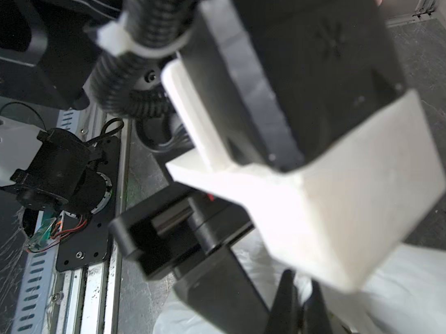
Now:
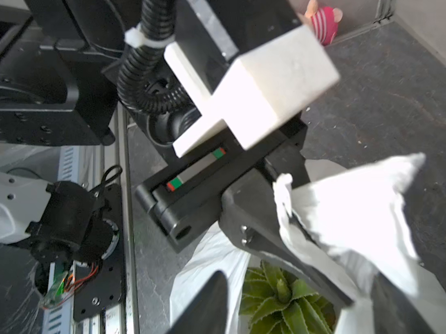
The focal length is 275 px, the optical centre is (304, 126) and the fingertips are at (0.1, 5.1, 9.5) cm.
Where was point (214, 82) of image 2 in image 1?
[241, 157]
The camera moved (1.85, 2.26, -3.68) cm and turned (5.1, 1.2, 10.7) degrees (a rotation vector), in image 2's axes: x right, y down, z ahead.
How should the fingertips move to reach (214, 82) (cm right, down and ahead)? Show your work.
Match in image 1: (241, 157)
Lens distortion: small
With the camera's turn undone = (241, 157) rotated by (-5.1, -1.2, -10.7) degrees = (243, 194)
Shift in y = 194 − 82 = 112 px
Pixels from centre = 194 − 126 = 68 px
Depth = (focal length × move down − pixels from centre × move ahead) ÷ shift = (275 × 2.26 − 68 × (-3.68)) ÷ 112 = (621.5 − (-250.24)) ÷ 112 = 871.74 ÷ 112 = 7.8 cm
Right of the camera = (x − centre x) × depth ÷ focal length = (214 − 304) × 7.8 ÷ 275 = -2.6 cm
Down from the camera = (y − centre y) × depth ÷ focal length = (82 − 126) × 7.8 ÷ 275 = -1.2 cm
Offset = (right, down, depth) − fingertips = (-2.6, -1.2, 7.8) − (0.1, 5.1, 9.5) = (-2.7, -6.3, -1.7) cm
If I closed now, would that point be between the fingertips? no
